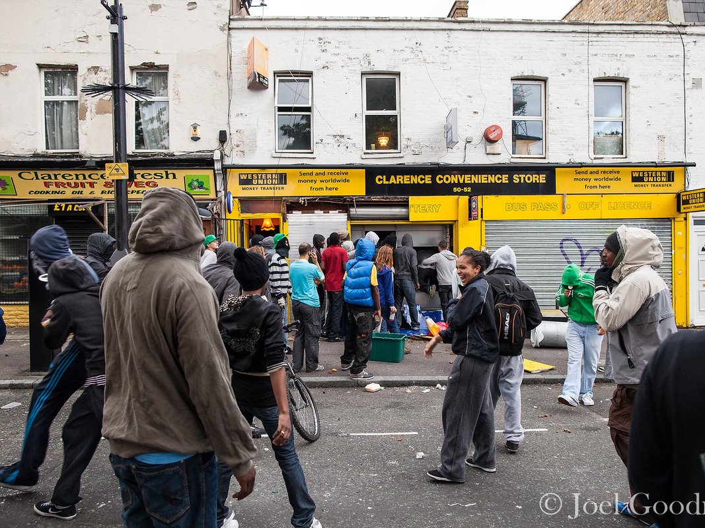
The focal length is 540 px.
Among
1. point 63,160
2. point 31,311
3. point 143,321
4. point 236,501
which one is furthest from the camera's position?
point 63,160

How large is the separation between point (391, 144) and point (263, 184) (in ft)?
10.9

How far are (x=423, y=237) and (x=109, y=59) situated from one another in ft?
28.4

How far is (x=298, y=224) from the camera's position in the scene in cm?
1316

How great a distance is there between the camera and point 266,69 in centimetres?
1292

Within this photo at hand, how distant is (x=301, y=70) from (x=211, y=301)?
11918 millimetres

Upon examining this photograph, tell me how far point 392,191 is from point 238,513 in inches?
398

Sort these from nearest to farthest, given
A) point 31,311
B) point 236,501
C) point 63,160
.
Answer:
1. point 236,501
2. point 31,311
3. point 63,160

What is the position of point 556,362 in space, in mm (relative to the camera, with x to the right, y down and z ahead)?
(3508, 1696, 9167)

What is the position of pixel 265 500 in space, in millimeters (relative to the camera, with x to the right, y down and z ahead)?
(-668, 1832, 4199)

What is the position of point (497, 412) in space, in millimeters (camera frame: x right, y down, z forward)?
(1740, 1790, 6437)

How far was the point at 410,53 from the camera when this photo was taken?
43.2ft

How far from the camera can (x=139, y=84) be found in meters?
13.1

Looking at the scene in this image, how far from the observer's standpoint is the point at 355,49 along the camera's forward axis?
13113 mm

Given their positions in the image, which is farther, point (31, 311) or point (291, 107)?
point (291, 107)

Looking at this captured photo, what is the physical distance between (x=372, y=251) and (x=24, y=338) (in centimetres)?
801

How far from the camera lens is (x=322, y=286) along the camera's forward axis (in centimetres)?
1128

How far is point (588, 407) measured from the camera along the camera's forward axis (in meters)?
6.73

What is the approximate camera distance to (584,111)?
1333cm

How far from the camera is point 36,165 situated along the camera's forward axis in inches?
502

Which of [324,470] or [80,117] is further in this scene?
[80,117]

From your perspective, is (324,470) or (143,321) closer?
(143,321)

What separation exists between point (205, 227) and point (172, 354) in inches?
452
